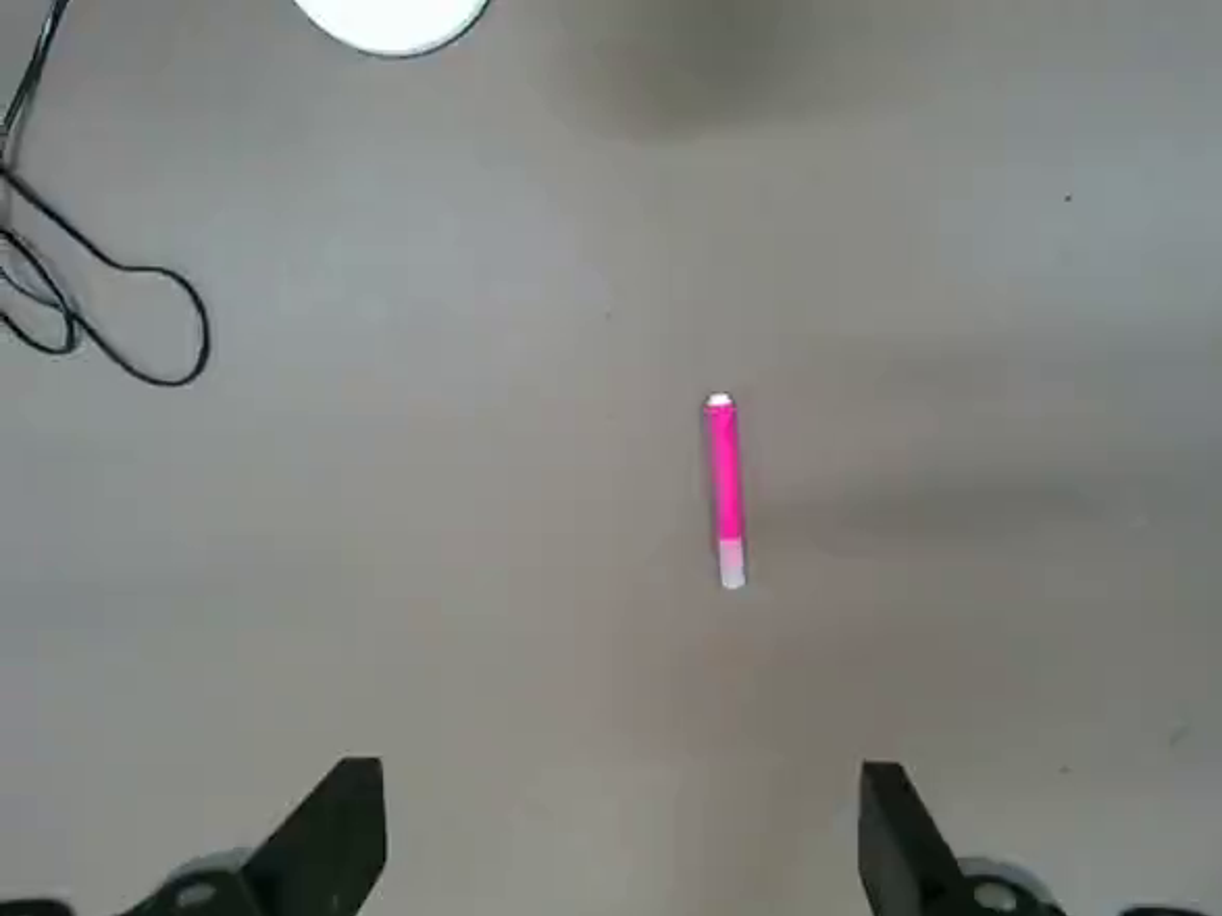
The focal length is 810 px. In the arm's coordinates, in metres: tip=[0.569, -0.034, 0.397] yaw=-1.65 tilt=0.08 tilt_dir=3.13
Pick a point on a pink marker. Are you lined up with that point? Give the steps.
Pink marker: at (723, 436)
Where the gripper would land: (664, 461)
Gap right in the image ≈ 0.039 m
Gap up in the image ≈ 0.018 m
Image right, in the arm's axes = (cos(yaw), sin(yaw)) = (cos(-1.65), sin(-1.65)) = (-0.079, -0.997)
Image up, in the arm's axes = (-sin(yaw), cos(yaw)) = (0.997, -0.079)
Move = gap right × image right + gap up × image up = 0.039 × (-0.079, -0.997) + 0.018 × (0.997, -0.079) = (0.015, -0.040) m
Goal = tip + move = (0.569, -0.034) + (0.015, -0.040) = (0.584, -0.074) m
Distance to move = √(0.015² + (-0.040)²) = 0.043 m
Lined up (within 0.02 m)? 0.043 ≥ 0.02, so no
